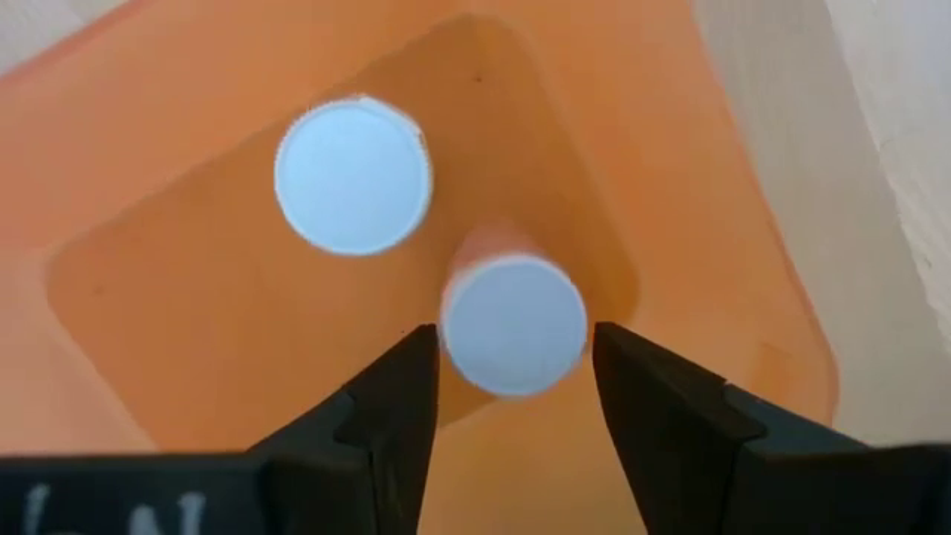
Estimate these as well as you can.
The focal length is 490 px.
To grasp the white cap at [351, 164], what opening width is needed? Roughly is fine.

0.03 m.

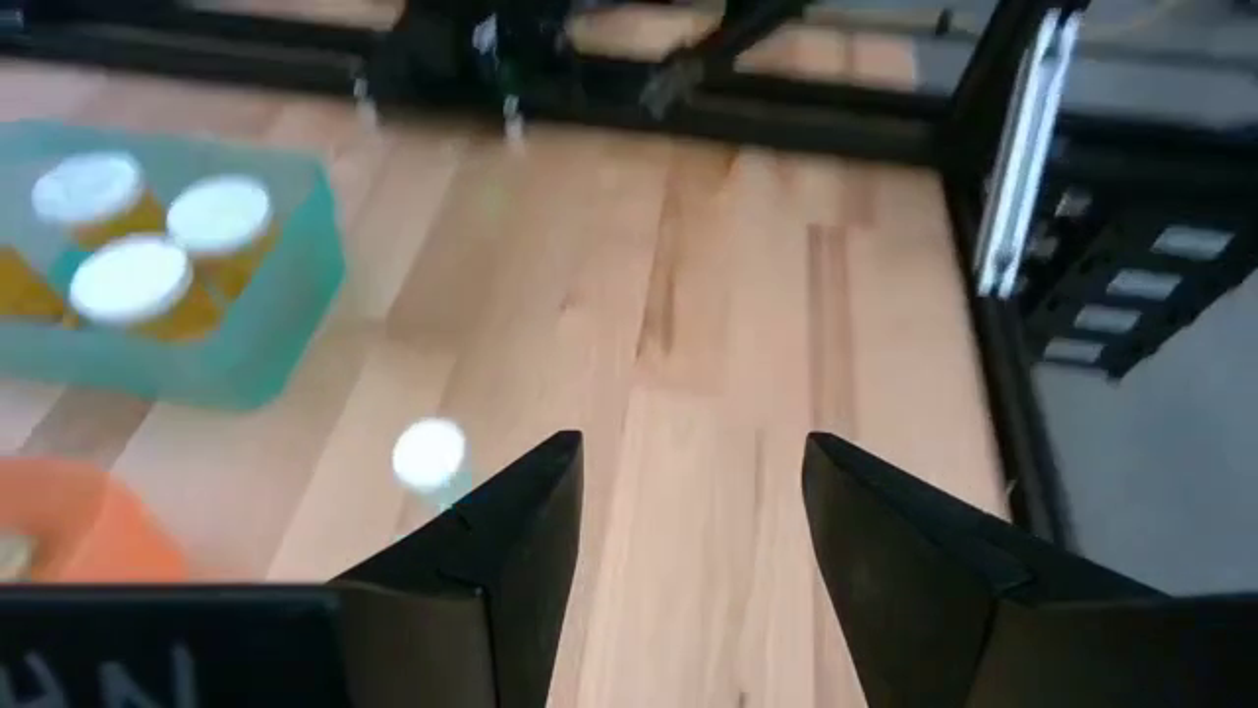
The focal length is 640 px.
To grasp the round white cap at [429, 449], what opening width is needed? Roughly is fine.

0.03 m.

